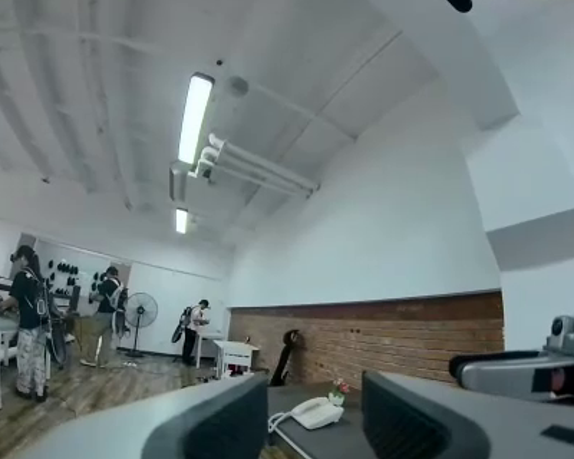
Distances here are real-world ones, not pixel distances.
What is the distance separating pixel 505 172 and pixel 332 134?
1.81m

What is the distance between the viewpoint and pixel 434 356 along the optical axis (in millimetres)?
924

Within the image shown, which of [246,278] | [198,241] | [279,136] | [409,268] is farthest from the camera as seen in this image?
[198,241]

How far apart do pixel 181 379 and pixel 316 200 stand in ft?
11.98

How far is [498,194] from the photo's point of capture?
64.0cm

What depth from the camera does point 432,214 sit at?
1.12 meters

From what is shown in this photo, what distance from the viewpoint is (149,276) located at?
15.443 feet

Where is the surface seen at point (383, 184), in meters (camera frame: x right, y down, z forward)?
(0.746, -0.372, 1.596)

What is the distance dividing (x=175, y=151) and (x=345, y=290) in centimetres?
305.5

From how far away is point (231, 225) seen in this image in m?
4.73

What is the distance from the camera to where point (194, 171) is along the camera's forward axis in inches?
103.47

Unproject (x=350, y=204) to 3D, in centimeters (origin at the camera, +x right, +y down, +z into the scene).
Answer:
(56.7, -23.5, 189.5)

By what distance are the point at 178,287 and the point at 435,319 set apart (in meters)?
5.33

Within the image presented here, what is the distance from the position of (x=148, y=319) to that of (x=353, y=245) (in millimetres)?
4929

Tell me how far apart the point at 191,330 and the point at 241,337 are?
1.23m

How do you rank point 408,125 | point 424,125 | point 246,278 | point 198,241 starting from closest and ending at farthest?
1. point 424,125
2. point 408,125
3. point 246,278
4. point 198,241

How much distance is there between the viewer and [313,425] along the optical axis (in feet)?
2.28

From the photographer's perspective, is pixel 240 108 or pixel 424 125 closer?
pixel 424 125

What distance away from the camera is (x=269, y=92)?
1.78 meters

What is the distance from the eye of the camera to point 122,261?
453.4 cm

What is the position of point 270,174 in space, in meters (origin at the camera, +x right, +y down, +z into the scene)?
(-0.189, -0.625, 2.461)

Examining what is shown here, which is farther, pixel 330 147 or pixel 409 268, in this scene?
pixel 330 147

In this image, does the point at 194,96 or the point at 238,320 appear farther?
the point at 238,320
